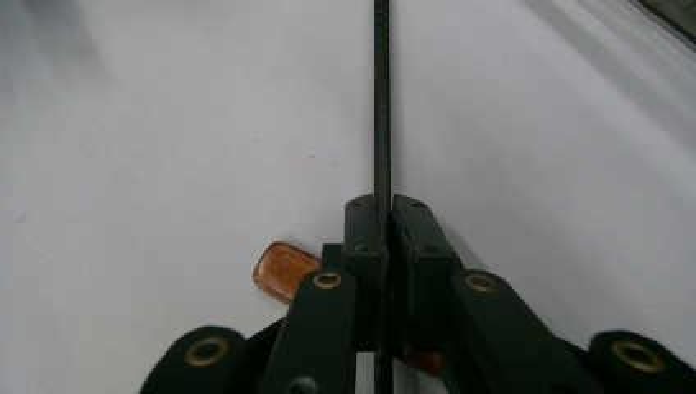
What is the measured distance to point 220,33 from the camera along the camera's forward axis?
147mm

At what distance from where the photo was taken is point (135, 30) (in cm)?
15.3

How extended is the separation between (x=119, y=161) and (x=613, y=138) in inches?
6.80

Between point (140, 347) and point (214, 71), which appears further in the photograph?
point (214, 71)

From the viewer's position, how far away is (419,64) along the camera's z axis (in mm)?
132

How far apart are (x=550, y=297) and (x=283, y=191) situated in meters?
0.088

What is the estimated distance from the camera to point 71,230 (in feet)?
0.411

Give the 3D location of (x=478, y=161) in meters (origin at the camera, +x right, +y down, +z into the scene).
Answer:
(0.043, -0.012, 0.117)

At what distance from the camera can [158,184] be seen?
0.127 metres

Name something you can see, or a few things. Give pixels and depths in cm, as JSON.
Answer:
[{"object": "black rod", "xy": [381, 99], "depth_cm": 12.4}, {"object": "brown wooden handle", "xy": [283, 271], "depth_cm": 10.4}]

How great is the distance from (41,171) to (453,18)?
16.8 cm

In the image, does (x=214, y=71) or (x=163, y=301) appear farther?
(x=214, y=71)

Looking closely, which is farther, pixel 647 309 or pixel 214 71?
pixel 214 71

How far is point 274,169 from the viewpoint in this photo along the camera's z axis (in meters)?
0.124

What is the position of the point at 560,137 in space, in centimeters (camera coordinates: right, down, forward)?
(7.0, -2.0, 11.7)

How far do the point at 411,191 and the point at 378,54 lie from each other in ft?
0.176

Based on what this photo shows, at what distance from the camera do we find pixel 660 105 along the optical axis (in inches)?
4.61

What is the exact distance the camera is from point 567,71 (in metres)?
0.125
